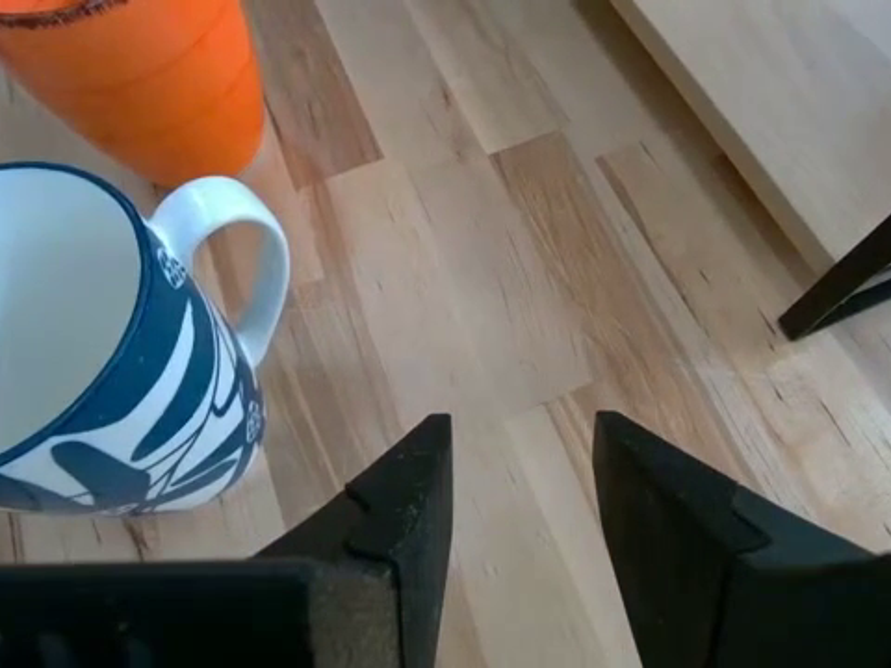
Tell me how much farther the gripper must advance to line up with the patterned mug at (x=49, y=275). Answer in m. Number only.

0.07

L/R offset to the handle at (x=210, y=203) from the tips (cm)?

8 left

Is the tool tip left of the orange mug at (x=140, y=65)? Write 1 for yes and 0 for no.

0

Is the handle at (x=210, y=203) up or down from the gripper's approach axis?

up

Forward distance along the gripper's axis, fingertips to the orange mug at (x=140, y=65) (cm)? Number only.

13

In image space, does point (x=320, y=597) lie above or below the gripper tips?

below

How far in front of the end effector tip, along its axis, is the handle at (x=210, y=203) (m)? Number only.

0.06

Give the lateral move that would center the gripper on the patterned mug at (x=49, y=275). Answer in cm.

13 left

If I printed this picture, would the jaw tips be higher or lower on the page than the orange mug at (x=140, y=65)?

lower

